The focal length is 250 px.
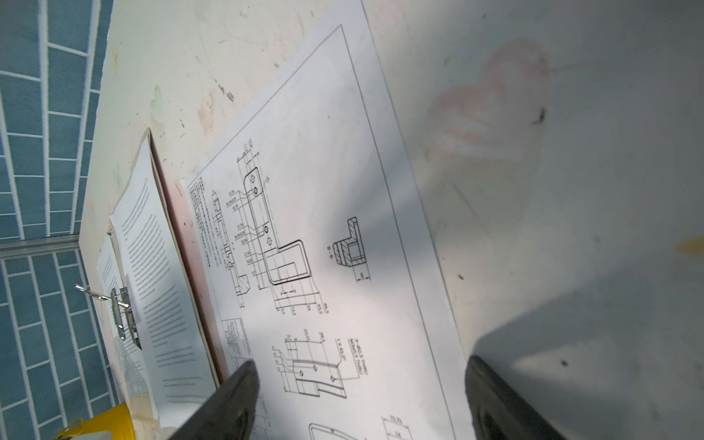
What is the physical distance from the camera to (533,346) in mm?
82

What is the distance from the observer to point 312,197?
134 mm

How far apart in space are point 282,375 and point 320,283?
0.080m

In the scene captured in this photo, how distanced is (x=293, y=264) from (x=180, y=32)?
0.660 feet

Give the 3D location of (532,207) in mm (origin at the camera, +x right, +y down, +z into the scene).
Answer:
(55, -7, 78)

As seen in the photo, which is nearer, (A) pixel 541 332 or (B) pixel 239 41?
(A) pixel 541 332

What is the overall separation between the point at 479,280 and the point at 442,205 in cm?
2.9

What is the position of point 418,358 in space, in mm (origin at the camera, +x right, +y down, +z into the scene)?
(26, 53, 108)

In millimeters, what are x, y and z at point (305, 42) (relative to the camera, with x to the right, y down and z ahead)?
(-26, -88, 123)

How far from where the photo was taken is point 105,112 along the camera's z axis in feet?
1.149

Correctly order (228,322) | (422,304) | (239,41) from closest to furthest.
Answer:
(422,304)
(239,41)
(228,322)

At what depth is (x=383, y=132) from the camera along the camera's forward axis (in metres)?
0.105

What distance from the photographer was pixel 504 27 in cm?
7.7

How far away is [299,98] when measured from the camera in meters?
0.131

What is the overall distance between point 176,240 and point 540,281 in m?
0.299

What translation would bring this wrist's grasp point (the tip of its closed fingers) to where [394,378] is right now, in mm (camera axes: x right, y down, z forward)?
(19, 15, 22)

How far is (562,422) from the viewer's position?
0.080m

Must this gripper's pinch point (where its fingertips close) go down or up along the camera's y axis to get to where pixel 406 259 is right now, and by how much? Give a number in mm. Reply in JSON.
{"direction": "up", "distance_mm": 39}

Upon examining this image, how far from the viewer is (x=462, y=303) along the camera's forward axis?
0.094 m

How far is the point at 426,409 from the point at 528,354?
0.167ft

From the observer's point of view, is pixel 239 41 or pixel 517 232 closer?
pixel 517 232

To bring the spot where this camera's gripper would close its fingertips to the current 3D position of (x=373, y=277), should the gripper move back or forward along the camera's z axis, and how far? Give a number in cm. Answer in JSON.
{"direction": "forward", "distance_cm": 2.2}

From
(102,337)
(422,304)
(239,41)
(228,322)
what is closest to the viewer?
(422,304)

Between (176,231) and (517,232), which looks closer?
(517,232)

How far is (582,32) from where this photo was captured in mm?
67

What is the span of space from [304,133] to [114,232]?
1.501ft

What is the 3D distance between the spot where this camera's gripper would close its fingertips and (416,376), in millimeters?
33
